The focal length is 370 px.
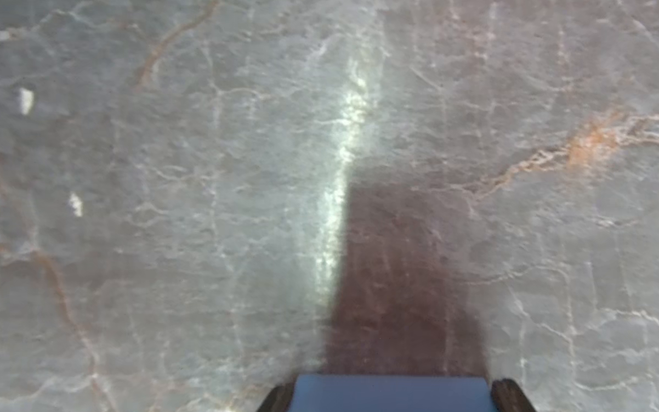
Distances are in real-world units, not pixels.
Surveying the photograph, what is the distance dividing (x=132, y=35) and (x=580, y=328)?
14.6cm

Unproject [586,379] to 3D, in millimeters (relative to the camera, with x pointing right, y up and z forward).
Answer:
(73, -47, 96)

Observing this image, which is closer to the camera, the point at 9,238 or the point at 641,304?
the point at 641,304

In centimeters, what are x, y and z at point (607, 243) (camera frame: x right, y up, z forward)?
(8.0, -1.0, 9.5)

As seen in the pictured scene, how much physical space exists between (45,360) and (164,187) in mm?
53

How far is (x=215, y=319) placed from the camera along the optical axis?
108mm

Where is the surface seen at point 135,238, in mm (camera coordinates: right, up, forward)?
(-51, -8, 110)

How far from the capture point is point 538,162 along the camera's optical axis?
0.10m

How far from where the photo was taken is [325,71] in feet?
0.34

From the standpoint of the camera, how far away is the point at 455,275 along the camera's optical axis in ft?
0.33

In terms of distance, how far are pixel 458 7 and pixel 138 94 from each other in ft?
0.30

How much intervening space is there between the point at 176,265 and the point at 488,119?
0.09 metres

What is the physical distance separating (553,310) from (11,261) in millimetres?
148

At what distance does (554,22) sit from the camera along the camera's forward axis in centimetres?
9.5

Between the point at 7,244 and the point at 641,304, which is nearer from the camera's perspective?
the point at 641,304

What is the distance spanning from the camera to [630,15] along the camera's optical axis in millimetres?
92

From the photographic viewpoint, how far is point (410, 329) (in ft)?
0.33

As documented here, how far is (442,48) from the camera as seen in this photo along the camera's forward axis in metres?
0.10

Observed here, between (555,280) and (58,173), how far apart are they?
0.14m

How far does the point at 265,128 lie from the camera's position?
0.345 ft
